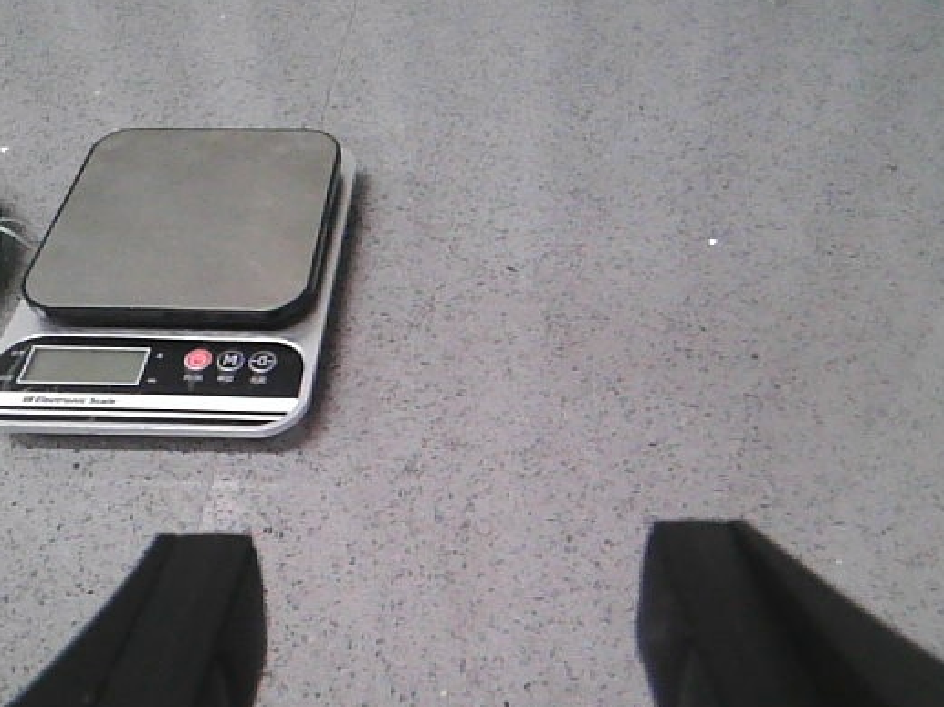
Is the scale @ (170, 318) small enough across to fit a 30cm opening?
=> yes
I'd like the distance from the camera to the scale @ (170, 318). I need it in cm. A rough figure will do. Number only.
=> 41
